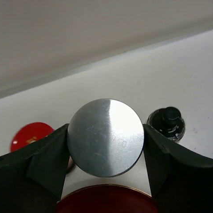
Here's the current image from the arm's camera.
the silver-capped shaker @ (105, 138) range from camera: 12.2cm
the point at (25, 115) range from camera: 41.3cm
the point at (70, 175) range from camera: 34.3cm
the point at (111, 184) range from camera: 30.6cm
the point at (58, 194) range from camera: 11.2cm
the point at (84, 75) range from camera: 44.8cm
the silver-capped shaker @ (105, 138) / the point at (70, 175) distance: 26.0cm
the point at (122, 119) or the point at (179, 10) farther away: the point at (179, 10)
